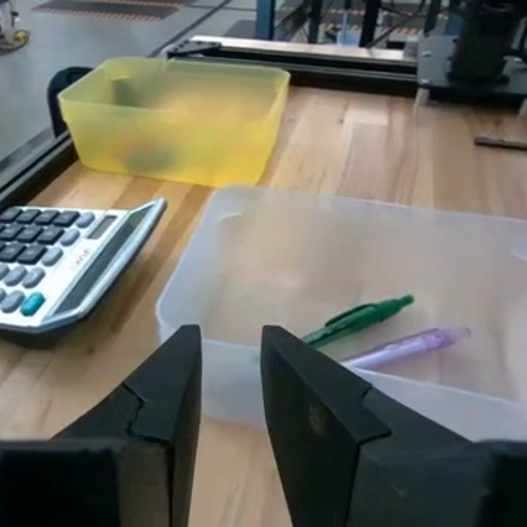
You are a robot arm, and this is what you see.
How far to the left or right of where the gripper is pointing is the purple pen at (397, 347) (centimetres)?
right by 10.0 centimetres
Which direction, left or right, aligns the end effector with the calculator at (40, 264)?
left
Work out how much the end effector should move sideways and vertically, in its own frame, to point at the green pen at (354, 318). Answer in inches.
right by 3.2 inches, down by 2.6 inches
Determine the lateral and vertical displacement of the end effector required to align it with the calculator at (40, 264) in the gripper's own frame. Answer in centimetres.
left by 11.0 centimetres, down by 4.6 centimetres
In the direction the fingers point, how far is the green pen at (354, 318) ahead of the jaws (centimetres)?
around 15.2 centimetres
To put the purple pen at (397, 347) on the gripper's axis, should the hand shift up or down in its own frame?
down
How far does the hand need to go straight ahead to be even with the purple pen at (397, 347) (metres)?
around 0.133 metres
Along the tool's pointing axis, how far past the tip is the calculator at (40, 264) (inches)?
around 7.5 inches
